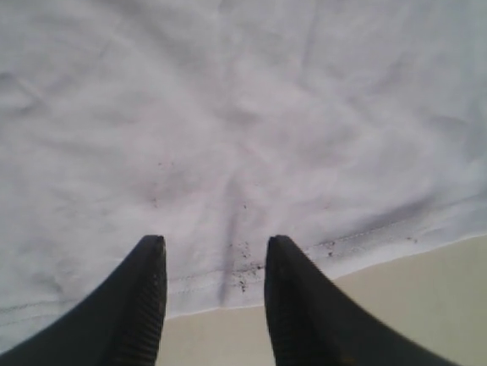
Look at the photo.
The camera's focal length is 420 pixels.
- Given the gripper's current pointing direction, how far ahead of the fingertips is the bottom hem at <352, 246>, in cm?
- Something like 9 centimeters.
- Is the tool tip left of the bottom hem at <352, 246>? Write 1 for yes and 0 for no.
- 1
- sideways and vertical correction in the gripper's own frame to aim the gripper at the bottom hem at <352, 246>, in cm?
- It's 7 centimeters to the right and 5 centimeters down.
